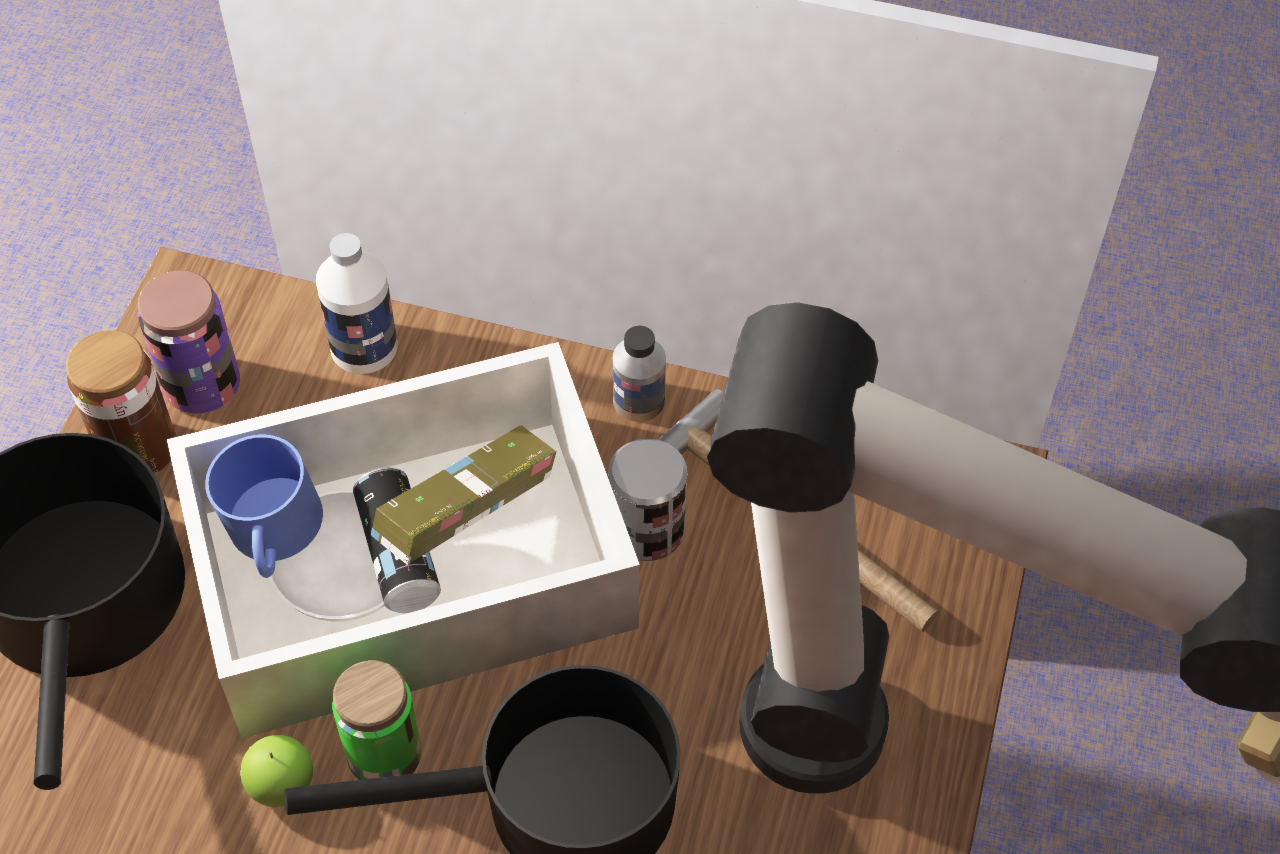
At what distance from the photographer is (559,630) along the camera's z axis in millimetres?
1795

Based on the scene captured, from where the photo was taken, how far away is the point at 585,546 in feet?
6.193

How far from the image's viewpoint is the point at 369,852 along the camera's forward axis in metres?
1.714

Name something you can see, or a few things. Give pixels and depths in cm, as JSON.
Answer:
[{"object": "pot", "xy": [553, 768], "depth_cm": 175.5}, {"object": "mug", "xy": [260, 491], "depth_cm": 185.9}]

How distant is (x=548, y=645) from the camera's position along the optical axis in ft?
5.947

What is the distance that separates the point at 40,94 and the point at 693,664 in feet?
6.997

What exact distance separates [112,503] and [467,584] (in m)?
0.364

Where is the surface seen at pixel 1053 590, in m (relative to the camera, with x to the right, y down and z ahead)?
(0.615, 0.243, 2.894)

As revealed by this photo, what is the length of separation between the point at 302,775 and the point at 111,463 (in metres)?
0.370

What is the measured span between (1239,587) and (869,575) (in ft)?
1.726

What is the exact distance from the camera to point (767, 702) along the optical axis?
1.655 m

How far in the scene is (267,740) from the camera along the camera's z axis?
171.6 cm

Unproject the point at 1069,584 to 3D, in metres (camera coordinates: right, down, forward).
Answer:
(0.306, 0.112, 1.384)

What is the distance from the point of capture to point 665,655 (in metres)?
1.825

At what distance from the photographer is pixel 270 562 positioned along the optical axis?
5.881 ft

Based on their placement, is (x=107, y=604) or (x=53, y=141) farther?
(x=53, y=141)

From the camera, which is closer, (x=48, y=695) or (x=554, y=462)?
(x=48, y=695)

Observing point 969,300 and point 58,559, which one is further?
point 969,300
